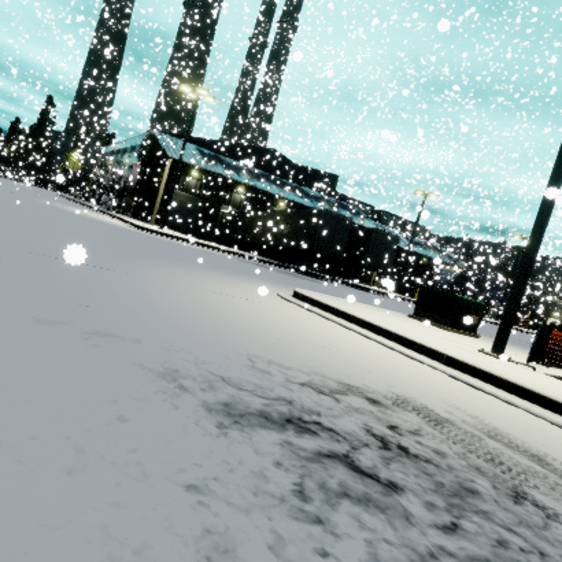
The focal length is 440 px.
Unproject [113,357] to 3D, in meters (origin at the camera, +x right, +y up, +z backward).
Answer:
(-1.30, -0.59, -3.26)

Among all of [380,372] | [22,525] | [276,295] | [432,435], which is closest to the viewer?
[22,525]

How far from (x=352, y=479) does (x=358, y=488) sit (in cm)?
9

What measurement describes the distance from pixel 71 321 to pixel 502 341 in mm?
8806

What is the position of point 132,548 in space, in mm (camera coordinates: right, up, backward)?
(-522, -932, -1495)

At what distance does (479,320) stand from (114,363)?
1304 centimetres

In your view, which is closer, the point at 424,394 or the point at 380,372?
the point at 424,394

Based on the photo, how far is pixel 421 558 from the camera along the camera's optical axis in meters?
2.08

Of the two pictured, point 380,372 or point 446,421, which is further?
point 380,372

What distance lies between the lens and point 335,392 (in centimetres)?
430

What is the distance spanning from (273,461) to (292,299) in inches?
339

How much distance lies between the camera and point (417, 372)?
22.3 feet

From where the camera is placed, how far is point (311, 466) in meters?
2.60

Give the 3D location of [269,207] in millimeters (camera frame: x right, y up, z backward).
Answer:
(-1393, 7527, -44906)

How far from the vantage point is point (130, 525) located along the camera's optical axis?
1.61 metres

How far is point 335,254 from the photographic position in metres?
30.3

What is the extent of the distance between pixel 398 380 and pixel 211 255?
16369 mm

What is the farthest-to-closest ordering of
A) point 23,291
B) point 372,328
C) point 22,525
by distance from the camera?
point 372,328
point 23,291
point 22,525

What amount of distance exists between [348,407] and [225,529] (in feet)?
7.54

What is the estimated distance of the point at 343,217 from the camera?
30.2 meters

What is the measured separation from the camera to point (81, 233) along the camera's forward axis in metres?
12.5

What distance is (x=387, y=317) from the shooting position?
11820 millimetres

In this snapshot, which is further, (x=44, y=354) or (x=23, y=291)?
(x=23, y=291)
